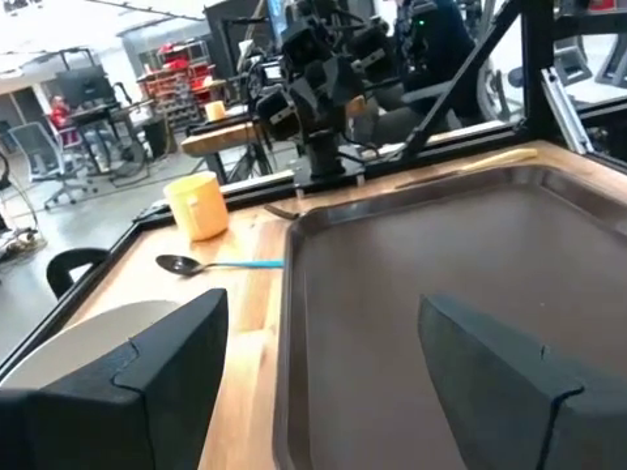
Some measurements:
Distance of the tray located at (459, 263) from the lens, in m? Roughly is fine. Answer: 0.44 meters.
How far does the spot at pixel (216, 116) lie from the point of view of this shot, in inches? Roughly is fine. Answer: 78 inches.
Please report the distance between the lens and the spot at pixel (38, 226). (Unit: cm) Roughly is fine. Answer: 429 centimeters.
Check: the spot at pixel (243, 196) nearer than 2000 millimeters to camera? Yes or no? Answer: Yes.
